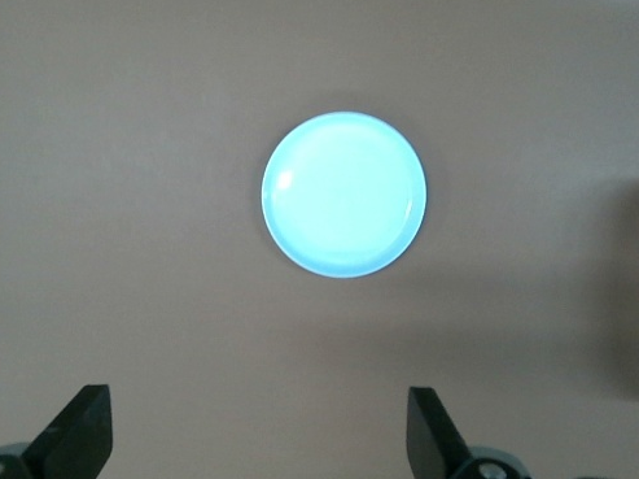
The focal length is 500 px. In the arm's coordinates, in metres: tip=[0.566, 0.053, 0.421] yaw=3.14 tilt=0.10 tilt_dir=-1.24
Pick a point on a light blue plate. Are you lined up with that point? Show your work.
Light blue plate: pixel (345, 190)
Where the gripper would land: (295, 280)
Offset right in the image ~ 0.060 m
Offset up in the image ~ 0.104 m
Image right, in the arm's axes = (cos(yaw), sin(yaw)) = (cos(3.14), sin(3.14)) = (-1.000, 0.002)
Image up, in the arm's axes = (-sin(yaw), cos(yaw)) = (-0.002, -1.000)
Move = offset right * image right + offset up * image up = 0.060 * (-1.000, 0.002) + 0.104 * (-0.002, -1.000) = (-0.060, -0.104) m
Goal = tip + move = (0.566, 0.053) + (-0.060, -0.104) = (0.506, -0.051) m
Length of the move = sqrt((-0.060)**2 + (-0.104)**2) = 0.120 m
Lined up (within 0.02 m)? 0.120 >= 0.02, so no
